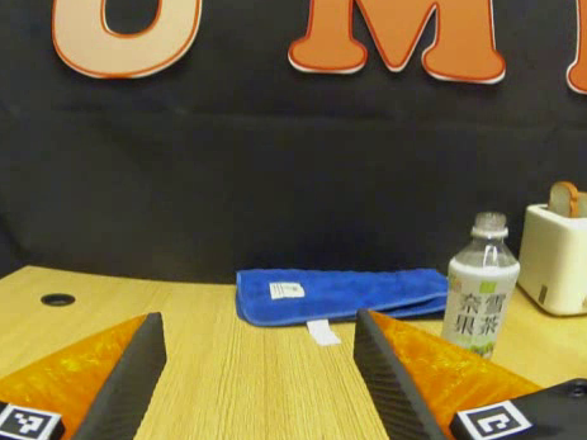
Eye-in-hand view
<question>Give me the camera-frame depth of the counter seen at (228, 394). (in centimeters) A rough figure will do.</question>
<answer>The distance from the camera to the counter seen at (228, 394) comes out to 38 cm.</answer>
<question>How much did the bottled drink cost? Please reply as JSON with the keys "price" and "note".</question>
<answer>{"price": null, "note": "The photo doesn't show what the drink cost, so I can't tell."}</answer>
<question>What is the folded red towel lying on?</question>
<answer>The towel is blue; it's on a wooden tabletop.</answer>
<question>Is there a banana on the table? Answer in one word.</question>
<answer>No</answer>
